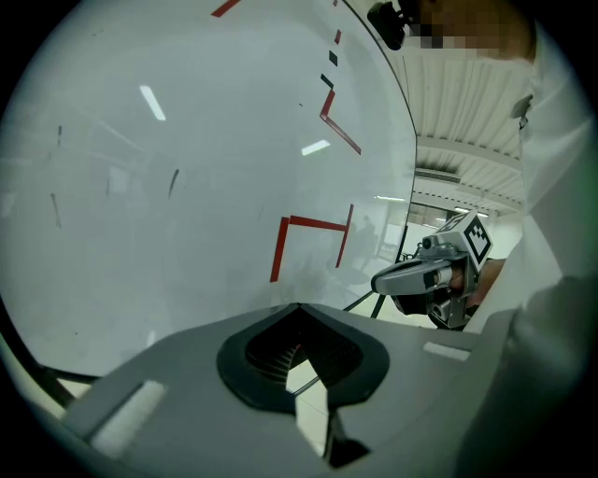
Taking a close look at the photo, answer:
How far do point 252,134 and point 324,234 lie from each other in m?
0.160

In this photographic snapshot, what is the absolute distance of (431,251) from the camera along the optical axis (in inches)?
6.85

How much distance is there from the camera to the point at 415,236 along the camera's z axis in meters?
3.954

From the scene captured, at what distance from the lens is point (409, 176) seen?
1.842ft

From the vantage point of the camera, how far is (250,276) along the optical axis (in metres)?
0.146

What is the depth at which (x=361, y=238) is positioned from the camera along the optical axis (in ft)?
1.013

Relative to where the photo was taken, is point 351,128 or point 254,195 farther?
point 351,128

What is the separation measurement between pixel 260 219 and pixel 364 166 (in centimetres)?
23.7

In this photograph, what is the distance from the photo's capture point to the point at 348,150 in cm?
20.3

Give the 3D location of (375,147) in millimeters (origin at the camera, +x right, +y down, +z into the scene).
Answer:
(167, -202, 263)

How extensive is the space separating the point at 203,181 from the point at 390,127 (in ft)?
1.582

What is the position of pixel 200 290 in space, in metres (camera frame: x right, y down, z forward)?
(-0.093, 0.050, 0.111)

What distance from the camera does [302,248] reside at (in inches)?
7.42

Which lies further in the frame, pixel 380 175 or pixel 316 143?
pixel 380 175

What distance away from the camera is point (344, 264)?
0.282 m

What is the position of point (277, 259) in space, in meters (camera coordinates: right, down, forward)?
(-0.027, 0.025, 0.165)

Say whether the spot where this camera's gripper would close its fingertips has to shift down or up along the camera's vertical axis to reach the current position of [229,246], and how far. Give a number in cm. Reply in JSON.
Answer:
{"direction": "up", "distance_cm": 4.6}

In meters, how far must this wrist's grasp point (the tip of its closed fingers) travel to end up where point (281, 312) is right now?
0.026

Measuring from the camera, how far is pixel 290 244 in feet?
0.563

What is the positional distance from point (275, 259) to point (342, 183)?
0.156 meters

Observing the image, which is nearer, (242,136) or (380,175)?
(242,136)

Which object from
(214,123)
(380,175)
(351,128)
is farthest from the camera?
(380,175)

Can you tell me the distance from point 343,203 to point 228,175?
7.08 inches

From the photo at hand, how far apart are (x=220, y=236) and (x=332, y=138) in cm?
19.0

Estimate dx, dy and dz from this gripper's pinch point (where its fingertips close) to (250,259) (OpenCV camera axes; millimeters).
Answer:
(-59, -31, 31)

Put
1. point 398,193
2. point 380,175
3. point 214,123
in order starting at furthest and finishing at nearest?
point 398,193
point 380,175
point 214,123

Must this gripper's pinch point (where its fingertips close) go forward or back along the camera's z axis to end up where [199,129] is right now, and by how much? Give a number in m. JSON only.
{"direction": "back", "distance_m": 0.031}
